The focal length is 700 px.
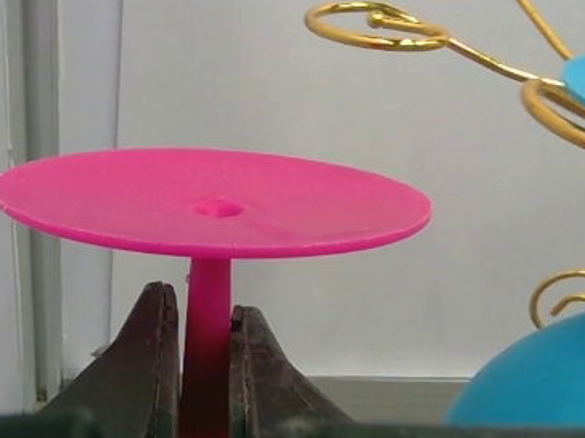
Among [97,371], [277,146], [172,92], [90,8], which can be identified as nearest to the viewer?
[97,371]

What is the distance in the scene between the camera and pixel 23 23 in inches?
16.60

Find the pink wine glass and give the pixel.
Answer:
[211, 204]

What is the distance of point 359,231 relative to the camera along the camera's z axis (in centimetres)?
11.0

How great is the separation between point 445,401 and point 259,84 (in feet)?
1.018

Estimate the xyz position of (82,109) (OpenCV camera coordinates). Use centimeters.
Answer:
(-14.8, -7.7, 47.9)

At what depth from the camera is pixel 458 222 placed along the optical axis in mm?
577

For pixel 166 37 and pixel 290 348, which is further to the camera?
pixel 290 348

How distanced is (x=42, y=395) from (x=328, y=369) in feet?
0.807

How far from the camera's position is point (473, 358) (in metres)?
0.640

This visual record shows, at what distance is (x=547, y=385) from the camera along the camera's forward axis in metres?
0.187

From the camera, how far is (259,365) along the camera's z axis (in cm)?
10.3

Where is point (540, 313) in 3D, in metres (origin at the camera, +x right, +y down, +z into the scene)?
(0.217, 0.084, 0.632)

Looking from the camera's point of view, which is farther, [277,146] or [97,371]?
[277,146]

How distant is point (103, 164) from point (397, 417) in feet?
1.568

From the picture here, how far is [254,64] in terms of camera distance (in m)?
0.489

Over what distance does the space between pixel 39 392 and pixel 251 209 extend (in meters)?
0.497

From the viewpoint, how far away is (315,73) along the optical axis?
50.0 centimetres
